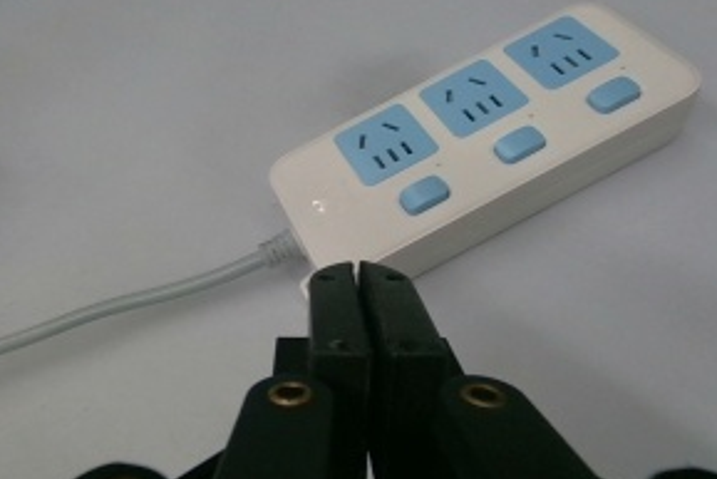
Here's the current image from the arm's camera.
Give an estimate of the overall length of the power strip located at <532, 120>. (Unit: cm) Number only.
16.2
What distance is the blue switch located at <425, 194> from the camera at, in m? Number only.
0.204
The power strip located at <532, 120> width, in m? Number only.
0.071
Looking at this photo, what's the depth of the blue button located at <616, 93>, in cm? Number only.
20.4
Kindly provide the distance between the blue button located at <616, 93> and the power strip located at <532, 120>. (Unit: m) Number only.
0.032
